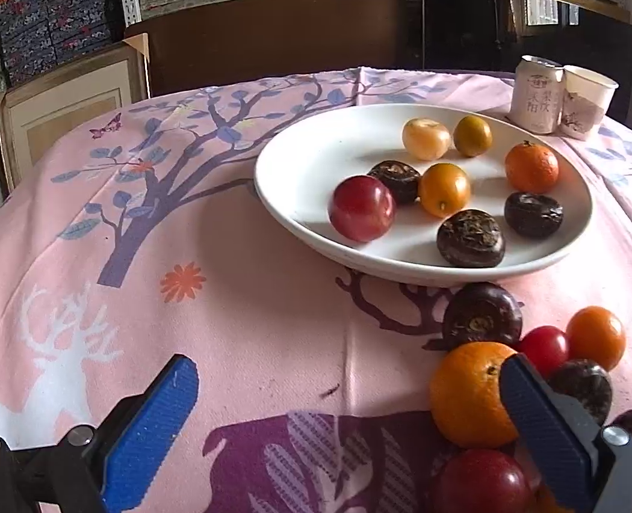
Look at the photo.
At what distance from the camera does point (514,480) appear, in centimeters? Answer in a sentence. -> I'd say 9.8 centimeters.
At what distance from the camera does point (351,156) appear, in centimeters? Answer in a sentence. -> I'd say 32.4 centimeters.
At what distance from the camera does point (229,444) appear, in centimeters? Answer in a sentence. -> I'd say 15.0 centimeters.
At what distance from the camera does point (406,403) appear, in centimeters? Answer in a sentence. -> I'd say 15.9 centimeters.
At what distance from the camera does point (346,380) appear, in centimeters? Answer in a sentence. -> I'd say 17.1 centimeters.
